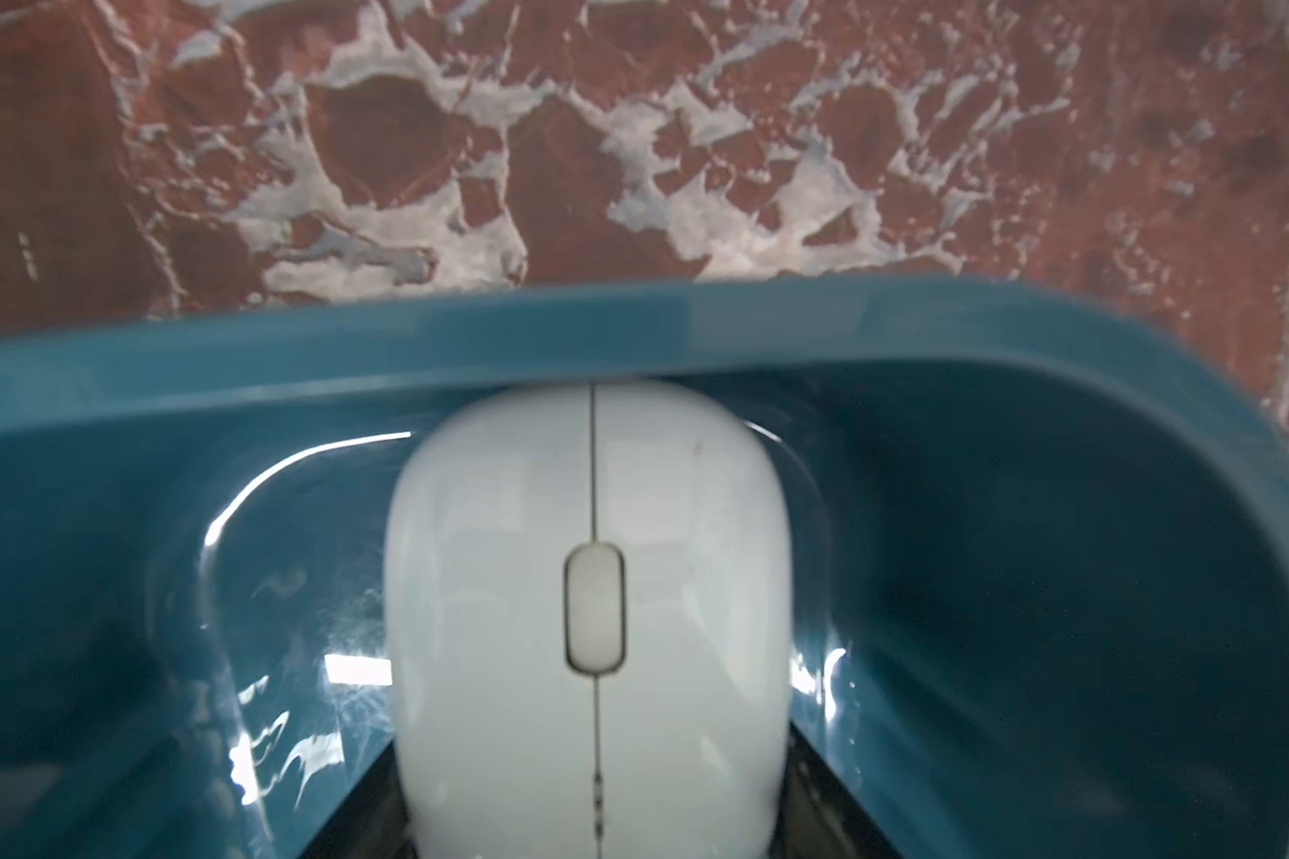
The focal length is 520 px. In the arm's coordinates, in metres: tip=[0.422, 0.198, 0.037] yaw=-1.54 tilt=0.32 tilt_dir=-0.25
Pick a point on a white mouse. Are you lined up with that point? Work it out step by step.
White mouse: at (590, 628)
Going straight down, the gripper lands at: (600, 743)
Error right in the image ≈ -0.003 m
Error up in the image ≈ 0.032 m
Image right, in the arm's axes = (cos(yaw), sin(yaw)) = (cos(-1.54), sin(-1.54)) = (0.031, -1.000)
Image up, in the arm's axes = (-sin(yaw), cos(yaw)) = (1.000, 0.031)
Move = error right * image right + error up * image up = -0.003 * (0.031, -1.000) + 0.032 * (1.000, 0.031) = (0.032, 0.004) m
Goal = tip + move = (0.422, 0.198) + (0.032, 0.004) = (0.454, 0.202) m
Length of the move = sqrt(0.032^2 + 0.004^2) = 0.032 m
Lined up (within 0.02 m)? 0.032 >= 0.02, so no
